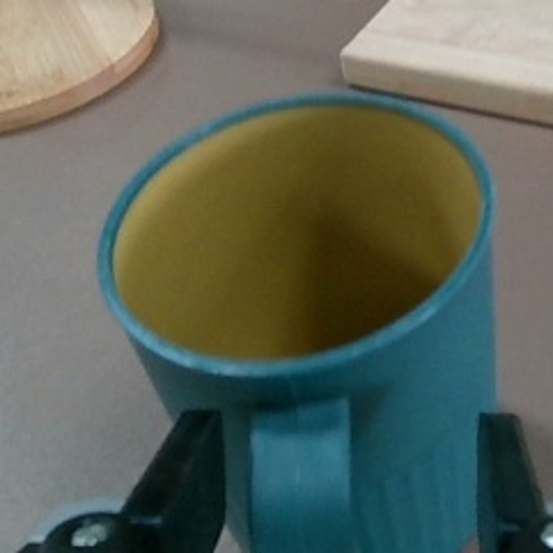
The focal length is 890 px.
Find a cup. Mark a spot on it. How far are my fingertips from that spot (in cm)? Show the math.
Where the fingertips would meet: pixel (346, 493), depth ≈ 16.4 cm
Cup: pixel (294, 260), depth ≈ 23.9 cm
Ahead = object depth - fingertip depth = 23.9 - 16.4 = 7.5 cm
Right of the fingertips ≈ -1.8 cm
Down from the fingertips ≈ -3.4 cm
Total distance = sqrt(ahead^2 + right^2 + down^2) = sqrt(7.5^2 + (-1.8)^2 + (-3.4)^2) = 8.4 cm
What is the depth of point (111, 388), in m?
0.276
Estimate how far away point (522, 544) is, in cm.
11.5
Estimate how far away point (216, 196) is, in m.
0.216
